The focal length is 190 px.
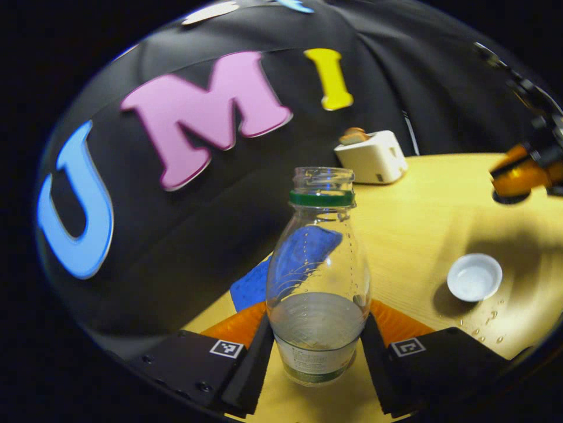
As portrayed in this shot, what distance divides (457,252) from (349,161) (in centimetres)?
46.6

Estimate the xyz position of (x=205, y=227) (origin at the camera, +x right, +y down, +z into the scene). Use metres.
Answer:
(-0.194, 0.043, 0.448)

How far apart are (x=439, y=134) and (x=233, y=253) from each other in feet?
3.024

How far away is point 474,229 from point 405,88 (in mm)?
606

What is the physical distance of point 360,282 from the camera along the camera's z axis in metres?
0.078

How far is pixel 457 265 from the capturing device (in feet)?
0.465

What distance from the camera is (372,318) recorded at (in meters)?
0.083

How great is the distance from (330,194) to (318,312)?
63mm

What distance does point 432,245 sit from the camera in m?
0.246

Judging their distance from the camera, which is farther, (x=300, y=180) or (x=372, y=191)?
(x=372, y=191)

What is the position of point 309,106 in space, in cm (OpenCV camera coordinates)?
(7.2, -37.4, 49.8)

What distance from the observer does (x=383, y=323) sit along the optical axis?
0.246ft

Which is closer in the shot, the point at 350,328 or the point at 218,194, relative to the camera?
the point at 350,328

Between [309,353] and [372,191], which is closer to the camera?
[309,353]

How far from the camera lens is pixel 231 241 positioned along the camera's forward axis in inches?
19.11

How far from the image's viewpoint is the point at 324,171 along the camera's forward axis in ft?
0.257

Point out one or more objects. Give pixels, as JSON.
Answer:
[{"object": "clear water bottle", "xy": [317, 276]}, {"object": "dish", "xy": [474, 276]}]

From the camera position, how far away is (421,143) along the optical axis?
551 millimetres
